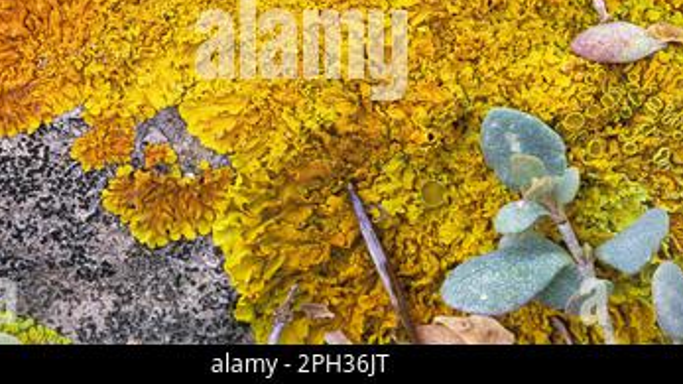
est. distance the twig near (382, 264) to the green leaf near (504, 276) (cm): 1.6
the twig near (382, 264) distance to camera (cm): 20.2
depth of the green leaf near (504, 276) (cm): 19.4
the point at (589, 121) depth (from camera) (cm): 20.3
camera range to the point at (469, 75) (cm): 20.5
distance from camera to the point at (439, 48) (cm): 20.6
